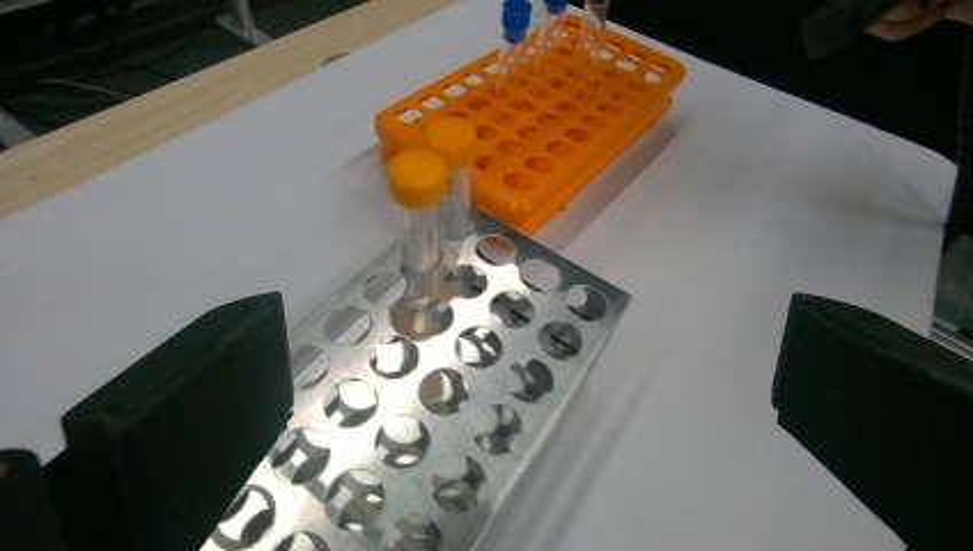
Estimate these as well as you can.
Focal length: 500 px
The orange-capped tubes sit 6.9 inches from the camera.
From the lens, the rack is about 7.4 inches away.
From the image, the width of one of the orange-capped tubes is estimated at 0.8 inches.
